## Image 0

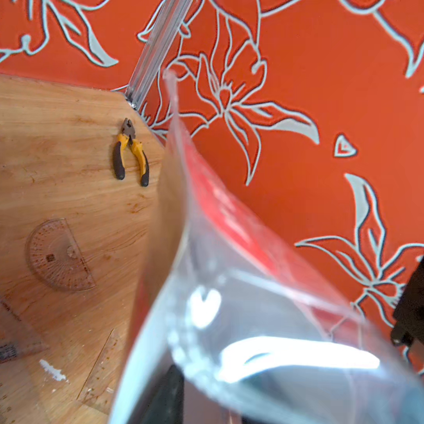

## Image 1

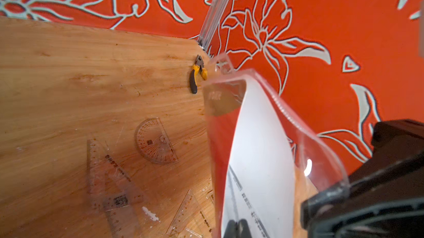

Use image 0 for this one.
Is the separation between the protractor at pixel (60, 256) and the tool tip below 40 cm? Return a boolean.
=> true
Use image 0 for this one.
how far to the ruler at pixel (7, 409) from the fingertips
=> Something like 22.5 cm.
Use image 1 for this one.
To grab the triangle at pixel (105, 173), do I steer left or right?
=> The triangle at pixel (105, 173)? left.
